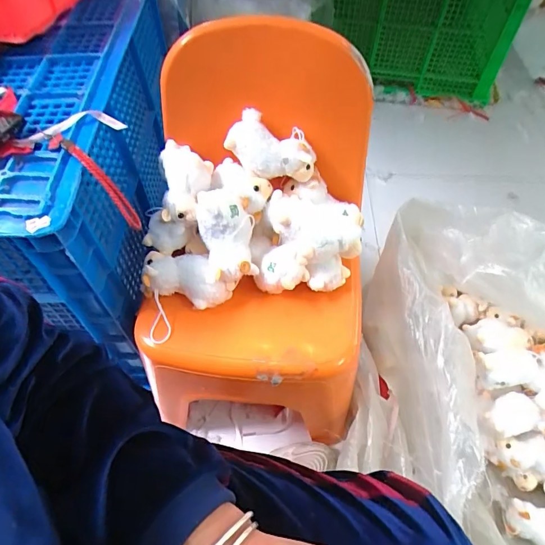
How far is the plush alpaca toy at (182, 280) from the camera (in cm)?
58.3
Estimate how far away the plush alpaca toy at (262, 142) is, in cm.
56.7
